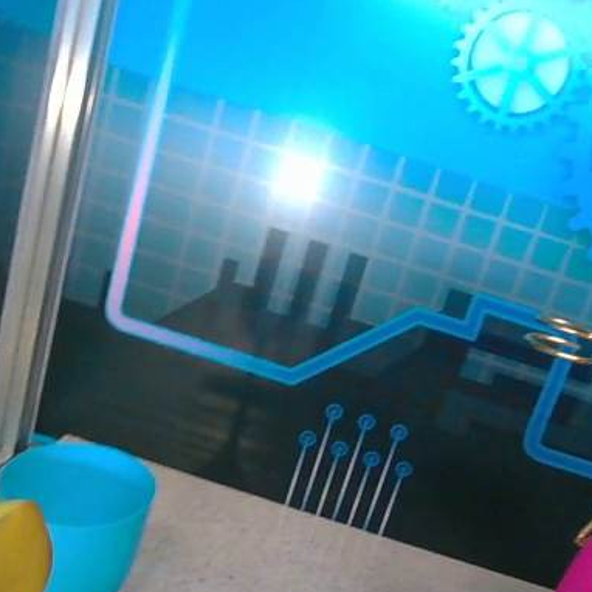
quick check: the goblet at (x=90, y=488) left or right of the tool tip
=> left
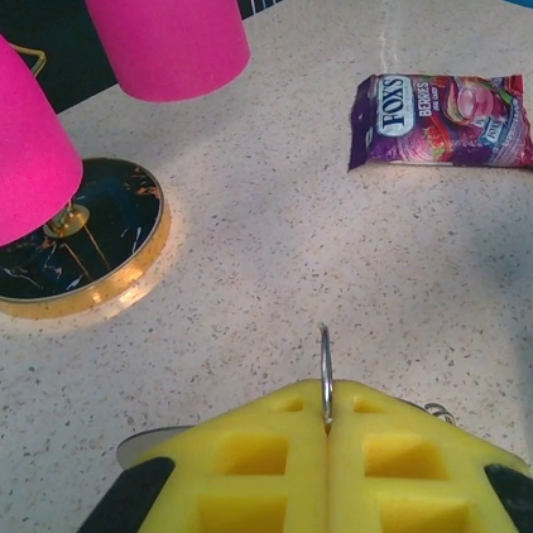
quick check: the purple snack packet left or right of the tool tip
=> right
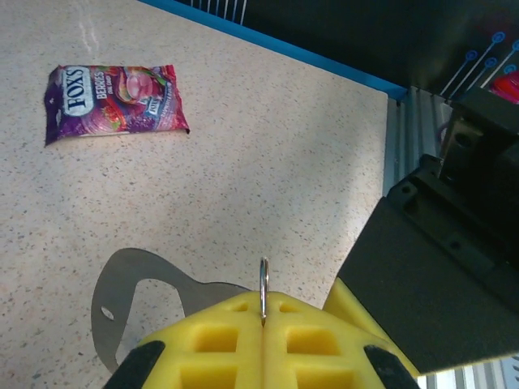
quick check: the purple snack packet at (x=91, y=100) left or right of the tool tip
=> left
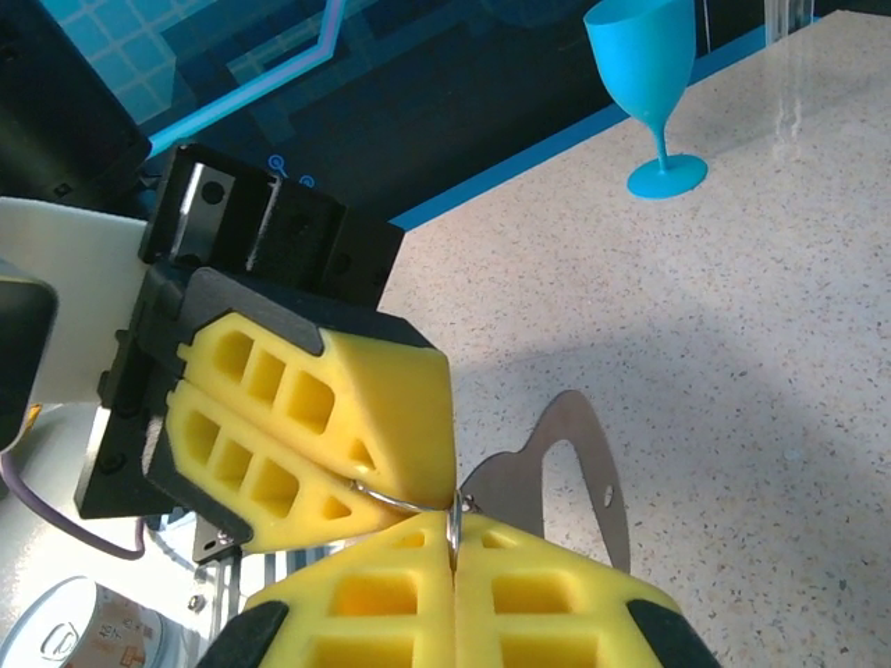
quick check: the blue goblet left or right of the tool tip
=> right
